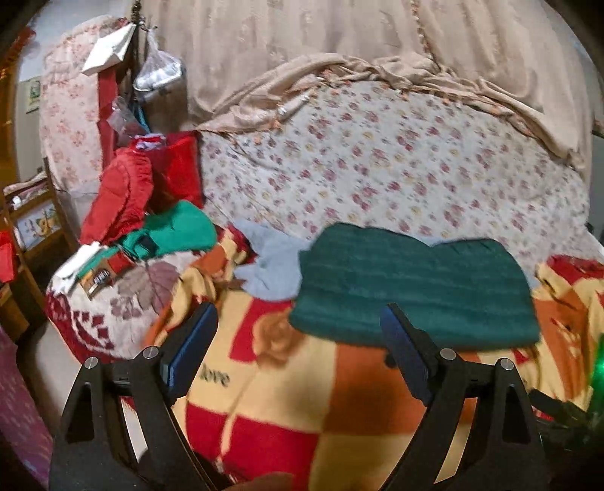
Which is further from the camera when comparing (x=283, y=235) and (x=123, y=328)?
(x=283, y=235)

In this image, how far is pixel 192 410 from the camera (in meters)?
0.24

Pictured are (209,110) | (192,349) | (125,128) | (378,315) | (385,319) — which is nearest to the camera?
(192,349)

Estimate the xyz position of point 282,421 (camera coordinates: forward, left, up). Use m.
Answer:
(0.231, 0.021, -0.216)

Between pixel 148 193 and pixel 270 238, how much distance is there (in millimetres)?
330

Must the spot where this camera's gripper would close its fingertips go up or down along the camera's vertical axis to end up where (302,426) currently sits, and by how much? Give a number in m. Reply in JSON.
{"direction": "down", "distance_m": 0.185}

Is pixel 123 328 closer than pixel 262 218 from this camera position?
Yes

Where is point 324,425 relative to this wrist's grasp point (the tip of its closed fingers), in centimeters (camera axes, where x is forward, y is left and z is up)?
(9.5, -3.1, -18.5)

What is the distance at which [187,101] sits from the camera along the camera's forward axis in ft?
2.79

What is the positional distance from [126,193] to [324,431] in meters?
0.62

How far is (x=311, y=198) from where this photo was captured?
63.9 cm

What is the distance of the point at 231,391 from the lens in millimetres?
271

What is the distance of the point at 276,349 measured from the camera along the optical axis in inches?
13.15

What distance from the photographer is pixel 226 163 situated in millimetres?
712

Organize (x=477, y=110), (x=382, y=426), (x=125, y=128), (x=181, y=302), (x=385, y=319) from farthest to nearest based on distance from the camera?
(x=125, y=128), (x=477, y=110), (x=181, y=302), (x=382, y=426), (x=385, y=319)

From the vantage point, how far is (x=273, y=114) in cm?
61.3

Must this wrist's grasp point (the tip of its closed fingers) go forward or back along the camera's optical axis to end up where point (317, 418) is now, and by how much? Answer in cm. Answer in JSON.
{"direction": "forward", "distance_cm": 10.4}

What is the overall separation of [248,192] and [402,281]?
0.52m

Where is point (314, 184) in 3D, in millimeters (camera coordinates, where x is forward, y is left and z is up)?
(647, -45, 181)

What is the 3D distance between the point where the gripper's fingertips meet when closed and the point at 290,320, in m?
0.21

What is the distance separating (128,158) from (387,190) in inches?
27.62

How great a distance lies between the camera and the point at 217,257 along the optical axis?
1.731 ft

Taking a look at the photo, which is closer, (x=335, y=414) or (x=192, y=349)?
(x=192, y=349)

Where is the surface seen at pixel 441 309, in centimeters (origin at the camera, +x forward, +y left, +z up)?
(28.2, -20.5, -9.0)

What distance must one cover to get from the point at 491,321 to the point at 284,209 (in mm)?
566

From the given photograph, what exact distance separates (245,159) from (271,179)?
0.12m

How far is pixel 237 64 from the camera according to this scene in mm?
741
